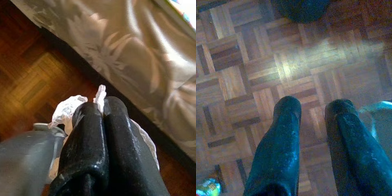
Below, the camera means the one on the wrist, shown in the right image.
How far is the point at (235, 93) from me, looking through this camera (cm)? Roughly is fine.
71 centimeters.

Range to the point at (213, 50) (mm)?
Depth: 712 millimeters.

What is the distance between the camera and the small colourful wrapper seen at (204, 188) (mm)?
Roughly 674 millimeters.

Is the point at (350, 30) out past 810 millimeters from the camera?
No.

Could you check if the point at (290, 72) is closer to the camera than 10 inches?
No.

